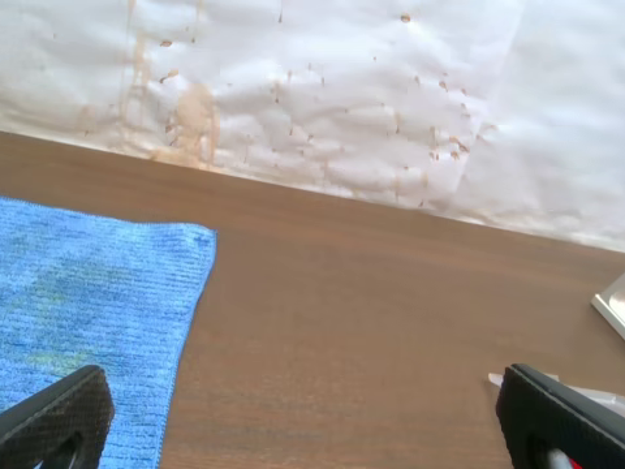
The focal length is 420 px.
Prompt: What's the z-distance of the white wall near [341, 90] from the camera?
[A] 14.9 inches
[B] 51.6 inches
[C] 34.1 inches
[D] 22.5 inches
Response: D

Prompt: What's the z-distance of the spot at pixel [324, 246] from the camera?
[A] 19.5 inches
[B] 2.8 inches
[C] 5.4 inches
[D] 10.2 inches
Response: A

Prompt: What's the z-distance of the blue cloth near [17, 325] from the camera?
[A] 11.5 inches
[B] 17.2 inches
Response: A

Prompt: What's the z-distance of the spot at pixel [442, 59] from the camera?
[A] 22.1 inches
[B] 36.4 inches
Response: A

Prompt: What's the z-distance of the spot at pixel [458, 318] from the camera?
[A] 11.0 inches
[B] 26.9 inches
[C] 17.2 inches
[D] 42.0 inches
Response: C

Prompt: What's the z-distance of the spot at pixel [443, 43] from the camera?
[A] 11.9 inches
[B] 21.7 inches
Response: B

